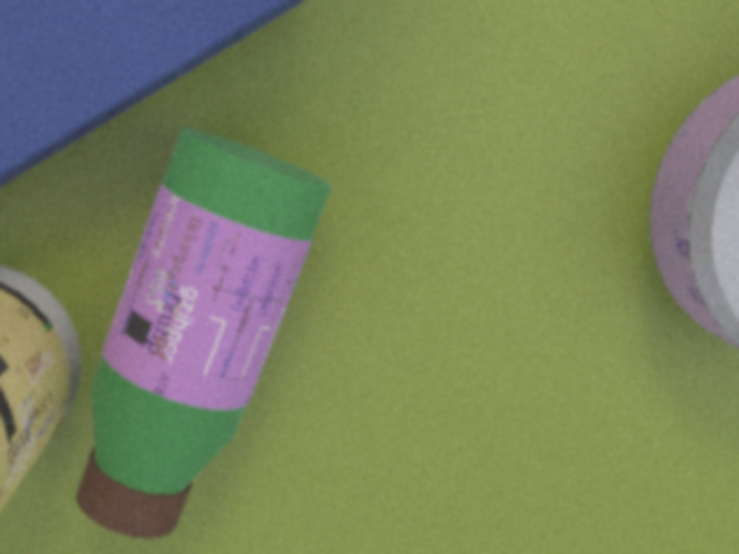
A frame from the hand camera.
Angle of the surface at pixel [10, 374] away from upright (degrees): 0
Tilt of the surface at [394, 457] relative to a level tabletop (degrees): 0
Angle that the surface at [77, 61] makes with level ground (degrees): 0
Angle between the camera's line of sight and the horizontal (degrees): 77
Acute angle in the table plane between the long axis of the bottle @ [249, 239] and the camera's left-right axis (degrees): 68
